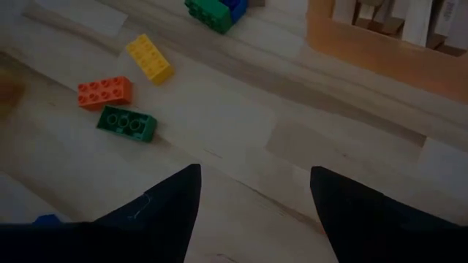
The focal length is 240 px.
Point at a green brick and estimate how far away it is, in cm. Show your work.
Pixel: (127, 122)
Endpoints: (99, 116), (155, 130)
Size in pixels = sqrt((155 - 99)^2 + (130 - 116)^2) = 58 px
Physical size ≈ 7.0 cm
Depth = focal length * physical size / size in pixels = 240 * 7.0 / 58 = 29.0 cm
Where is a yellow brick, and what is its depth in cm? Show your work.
Pixel: (149, 59)
Endpoints: (134, 40), (166, 80)
Size in pixels = sqrt((166 - 134)^2 + (80 - 40)^2) = 51 px
Physical size ≈ 6.9 cm
Depth = focal length * physical size / size in pixels = 240 * 6.9 / 51 = 32.5 cm
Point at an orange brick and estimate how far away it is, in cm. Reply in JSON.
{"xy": [106, 92], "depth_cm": 29.7}
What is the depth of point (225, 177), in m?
0.276
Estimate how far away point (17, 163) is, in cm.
31.7
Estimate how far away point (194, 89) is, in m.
0.307
